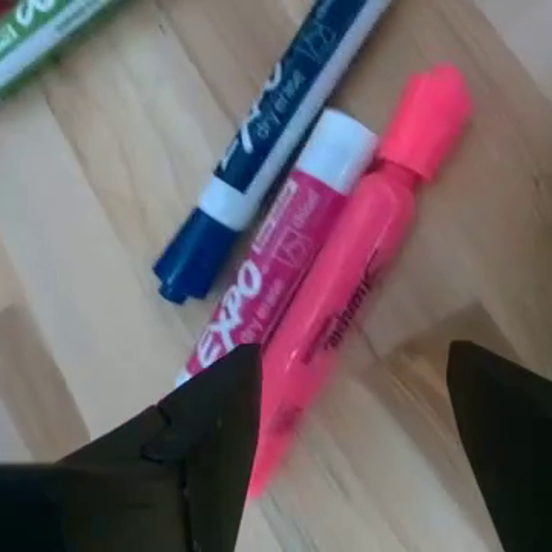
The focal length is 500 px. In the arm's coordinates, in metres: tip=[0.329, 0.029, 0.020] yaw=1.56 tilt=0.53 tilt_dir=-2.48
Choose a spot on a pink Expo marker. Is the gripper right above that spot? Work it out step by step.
Pink Expo marker: pixel (282, 247)
Where the gripper would land: (391, 354)
Offset right in the image ≈ -0.025 m
Offset up in the image ≈ 0.029 m
Image right, in the arm's axes = (cos(yaw), sin(yaw)) = (cos(1.56), sin(1.56)) = (0.011, 1.000)
Image up, in the arm's axes = (-sin(yaw), cos(yaw)) = (-1.000, 0.011)
Move = offset right × image right + offset up × image up = -0.025 × (0.011, 1.000) + 0.029 × (-1.000, 0.011) = (-0.029, -0.025) m
Target = tip + move = (0.329, 0.029) + (-0.029, -0.025) = (0.300, 0.004) m
Length of the move = √((-0.029)² + (-0.025)²) = 0.038 m
Lined up (within 0.02 m)? 0.038 ≥ 0.02, so no
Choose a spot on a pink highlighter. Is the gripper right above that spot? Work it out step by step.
Pink highlighter: pixel (358, 261)
Where the gripper would land: (391, 354)
Offset right in the image ≈ -0.005 m
Offset up in the image ≈ 0.025 m
Image right, in the arm's axes = (cos(yaw), sin(yaw)) = (cos(1.56), sin(1.56)) = (0.011, 1.000)
Image up, in the arm's axes = (-sin(yaw), cos(yaw)) = (-1.000, 0.011)
Move = offset right × image right + offset up × image up = -0.005 × (0.011, 1.000) + 0.025 × (-1.000, 0.011) = (-0.025, -0.005) m
Target = tip + move = (0.329, 0.029) + (-0.025, -0.005) = (0.304, 0.024) m
Length of the move = √((-0.025)² + (-0.005)²) = 0.025 m
Lined up (within 0.02 m)? 0.025 ≥ 0.02, so no
